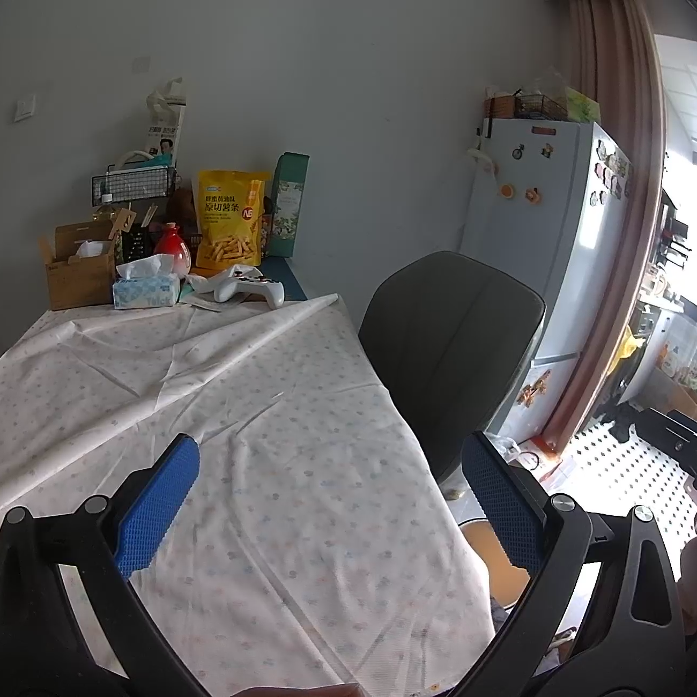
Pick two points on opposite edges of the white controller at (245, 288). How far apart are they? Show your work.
True size ≈ 14.2 cm
Edge pixels: (218, 285), (284, 294)
Size in pixels = √((284 - 218)² + (294 - 285)²) = 67 px
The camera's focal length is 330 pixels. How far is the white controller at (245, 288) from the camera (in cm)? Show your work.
Depth = focal length × true size / size in pixels = 330 × 14.2 / 67 = 69.9 cm
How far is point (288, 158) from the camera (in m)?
0.91
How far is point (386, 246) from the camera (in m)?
1.22
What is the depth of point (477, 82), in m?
0.93
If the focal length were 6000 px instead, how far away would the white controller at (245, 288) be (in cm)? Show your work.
Depth = focal length × true size / size in pixels = 6000 × 14.2 / 67 = 1271.6 cm
